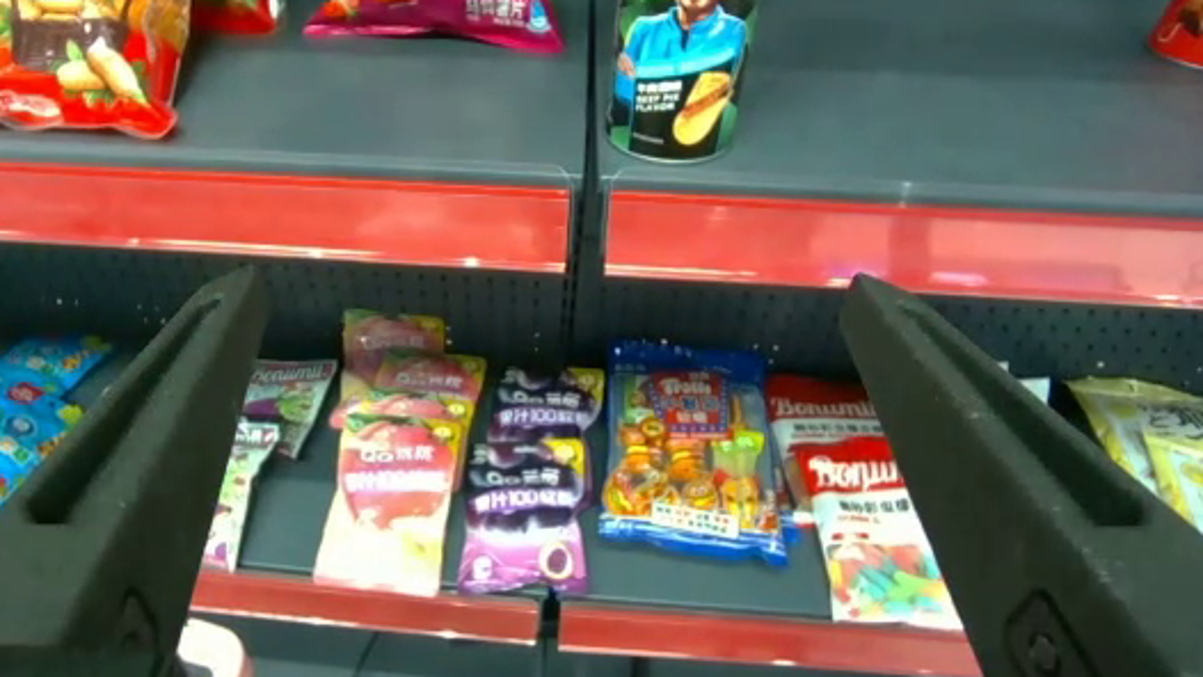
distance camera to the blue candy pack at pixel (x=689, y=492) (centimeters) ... 67.3
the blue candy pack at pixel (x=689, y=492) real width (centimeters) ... 15.2
